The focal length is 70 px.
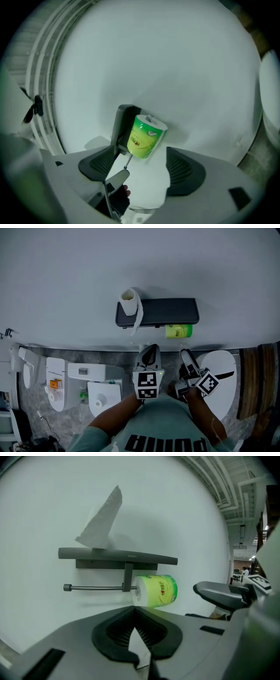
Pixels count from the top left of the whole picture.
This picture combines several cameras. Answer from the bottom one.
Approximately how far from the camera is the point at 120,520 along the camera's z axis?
0.213 metres

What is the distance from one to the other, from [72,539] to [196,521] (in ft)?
2.141

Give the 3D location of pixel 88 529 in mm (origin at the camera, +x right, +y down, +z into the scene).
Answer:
(-63, -49, 75)

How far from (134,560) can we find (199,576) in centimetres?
54.5

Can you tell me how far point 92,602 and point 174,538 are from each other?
1.359 ft

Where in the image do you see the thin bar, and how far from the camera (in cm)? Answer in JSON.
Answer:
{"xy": [95, 588], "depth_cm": 14.0}

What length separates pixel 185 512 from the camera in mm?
336

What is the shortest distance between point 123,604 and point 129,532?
255 mm

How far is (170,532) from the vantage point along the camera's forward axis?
11.77 inches

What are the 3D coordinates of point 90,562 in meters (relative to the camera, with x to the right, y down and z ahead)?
(-0.144, -0.016, 0.188)

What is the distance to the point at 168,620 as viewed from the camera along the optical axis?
0.063 metres

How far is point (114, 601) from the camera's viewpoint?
0.767 ft

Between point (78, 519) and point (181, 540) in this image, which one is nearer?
point (78, 519)

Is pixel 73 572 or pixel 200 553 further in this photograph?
pixel 200 553

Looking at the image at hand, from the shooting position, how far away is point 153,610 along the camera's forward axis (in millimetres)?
88

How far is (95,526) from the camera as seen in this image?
8.3 cm

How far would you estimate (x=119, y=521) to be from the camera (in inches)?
8.31
